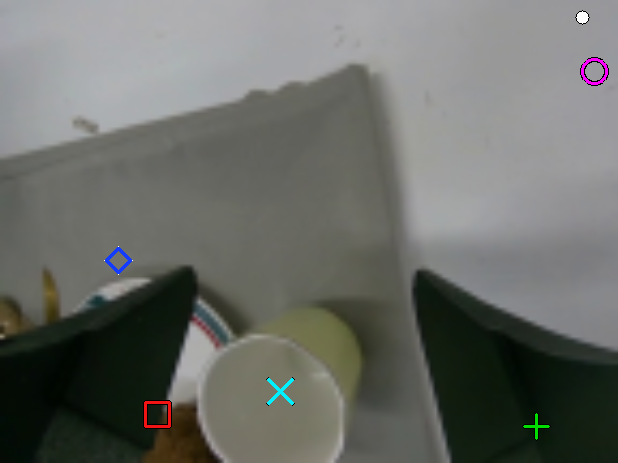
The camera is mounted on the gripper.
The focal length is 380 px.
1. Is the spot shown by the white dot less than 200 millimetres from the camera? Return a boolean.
false
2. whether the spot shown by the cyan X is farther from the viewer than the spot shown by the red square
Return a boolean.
true
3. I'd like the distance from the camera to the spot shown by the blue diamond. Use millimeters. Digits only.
348
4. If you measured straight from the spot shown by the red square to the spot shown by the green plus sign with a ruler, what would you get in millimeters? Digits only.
106
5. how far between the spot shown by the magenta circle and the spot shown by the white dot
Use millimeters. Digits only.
39
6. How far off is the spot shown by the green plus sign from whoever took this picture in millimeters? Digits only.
62
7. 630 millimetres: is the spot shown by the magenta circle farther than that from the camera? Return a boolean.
false
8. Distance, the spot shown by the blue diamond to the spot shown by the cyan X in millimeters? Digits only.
199
